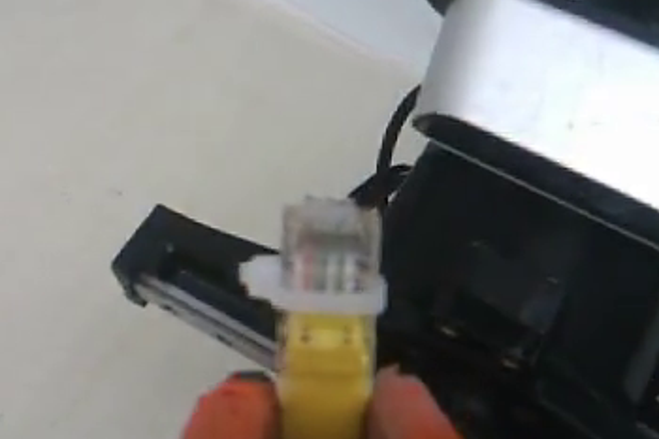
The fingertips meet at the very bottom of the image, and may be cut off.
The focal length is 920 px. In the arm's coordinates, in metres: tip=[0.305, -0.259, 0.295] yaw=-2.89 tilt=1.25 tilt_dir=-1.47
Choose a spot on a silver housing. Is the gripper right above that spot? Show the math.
Silver housing: pixel (656, 149)
Going straight down, the gripper lands at: (327, 436)
Offset right in the image ≈ 0.061 m
Offset up in the image ≈ 0.069 m
Image right, in the arm's axes = (cos(yaw), sin(yaw)) = (cos(-2.89), sin(-2.89)) = (-0.969, -0.249)
Image up, in the arm's axes = (-sin(yaw), cos(yaw)) = (0.249, -0.969)
Move = offset right × image right + offset up × image up = 0.061 × (-0.969, -0.249) + 0.069 × (0.249, -0.969) = (-0.042, -0.082) m
Target = tip + move = (0.305, -0.259) + (-0.042, -0.082) = (0.263, -0.341) m
Length of the move = √((-0.042)² + (-0.082)²) = 0.092 m
Lined up (within 0.02 m)? 0.092 ≥ 0.02, so no
